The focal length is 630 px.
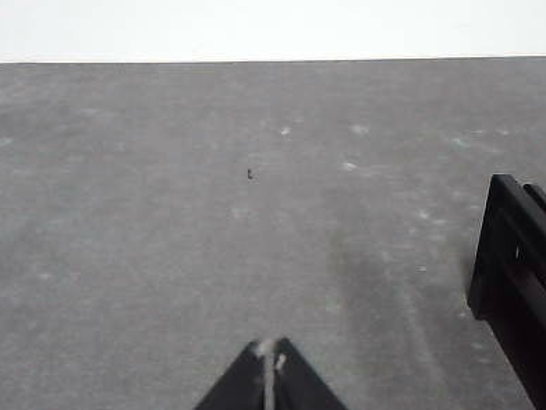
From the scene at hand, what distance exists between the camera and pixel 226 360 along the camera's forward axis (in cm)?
30.4

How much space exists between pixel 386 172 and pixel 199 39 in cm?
32.8

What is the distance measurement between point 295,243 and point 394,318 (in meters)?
0.088

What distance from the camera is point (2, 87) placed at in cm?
65.7

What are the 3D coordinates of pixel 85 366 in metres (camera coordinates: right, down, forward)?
(-0.090, 0.077, 0.303)

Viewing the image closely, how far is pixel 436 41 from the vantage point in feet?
2.358

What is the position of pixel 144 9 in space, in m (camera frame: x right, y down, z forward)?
(-0.141, -0.214, 0.692)

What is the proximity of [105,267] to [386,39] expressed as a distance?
468mm

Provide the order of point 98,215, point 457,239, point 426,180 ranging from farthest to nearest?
point 426,180, point 98,215, point 457,239

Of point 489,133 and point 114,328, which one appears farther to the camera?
point 489,133

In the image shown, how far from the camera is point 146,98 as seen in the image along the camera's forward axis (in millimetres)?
625

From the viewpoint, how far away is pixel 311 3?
2.279 feet

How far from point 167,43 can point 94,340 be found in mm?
467

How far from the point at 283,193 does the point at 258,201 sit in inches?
0.83

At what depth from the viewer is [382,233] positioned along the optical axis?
0.402 meters

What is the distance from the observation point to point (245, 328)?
32.4cm

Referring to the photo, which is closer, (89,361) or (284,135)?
(89,361)

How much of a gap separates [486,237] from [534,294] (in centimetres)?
4.7

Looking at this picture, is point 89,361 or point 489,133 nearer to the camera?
point 89,361

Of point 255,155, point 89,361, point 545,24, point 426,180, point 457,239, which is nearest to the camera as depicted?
point 89,361

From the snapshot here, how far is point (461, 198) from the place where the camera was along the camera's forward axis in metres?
0.442

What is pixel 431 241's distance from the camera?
0.394 meters

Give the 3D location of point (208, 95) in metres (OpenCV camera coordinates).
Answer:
(-0.064, -0.109, 0.627)
